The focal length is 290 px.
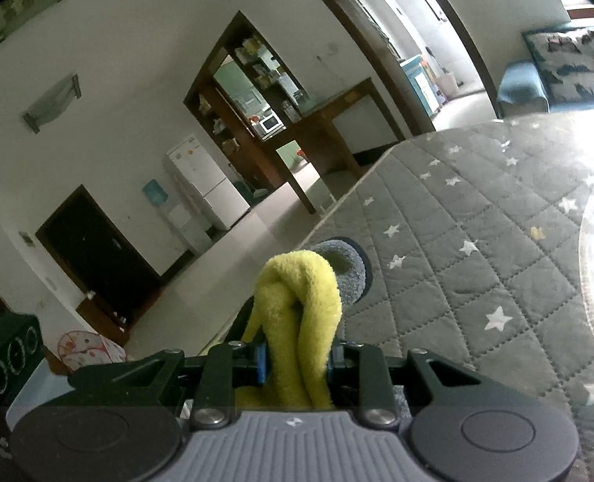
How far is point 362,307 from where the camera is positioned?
29.8 cm

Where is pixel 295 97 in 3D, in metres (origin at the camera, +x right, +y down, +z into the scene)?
(-0.007, -1.400, 2.592)

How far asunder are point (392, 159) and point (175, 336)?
102.78 inches

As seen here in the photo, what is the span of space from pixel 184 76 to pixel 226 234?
2.377 metres

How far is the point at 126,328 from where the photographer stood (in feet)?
11.524

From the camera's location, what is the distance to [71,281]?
10.913 feet

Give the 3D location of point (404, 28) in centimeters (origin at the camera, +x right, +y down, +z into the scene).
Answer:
(147.5, -294.1, 298.7)

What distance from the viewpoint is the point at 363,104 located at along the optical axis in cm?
227.2

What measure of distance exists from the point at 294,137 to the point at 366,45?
972mm

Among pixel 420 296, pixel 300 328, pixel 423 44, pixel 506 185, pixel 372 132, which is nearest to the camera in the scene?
pixel 300 328

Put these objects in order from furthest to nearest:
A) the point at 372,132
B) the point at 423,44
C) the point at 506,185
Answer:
the point at 423,44 > the point at 372,132 > the point at 506,185

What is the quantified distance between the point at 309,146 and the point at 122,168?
2.655 metres

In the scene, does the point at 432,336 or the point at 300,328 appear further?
the point at 432,336

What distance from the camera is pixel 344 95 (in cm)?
186.0

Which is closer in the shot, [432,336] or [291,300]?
[291,300]

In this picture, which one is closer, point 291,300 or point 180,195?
point 291,300

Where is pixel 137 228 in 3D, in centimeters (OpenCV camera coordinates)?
(-224.7, -20.4, 365.6)

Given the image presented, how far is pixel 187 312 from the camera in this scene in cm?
278.9

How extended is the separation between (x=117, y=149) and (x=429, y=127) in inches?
152.28

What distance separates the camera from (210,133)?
3.966 metres

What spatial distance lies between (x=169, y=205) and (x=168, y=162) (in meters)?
0.617

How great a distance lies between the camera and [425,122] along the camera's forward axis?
214.5 centimetres

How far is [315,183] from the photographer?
3289 mm
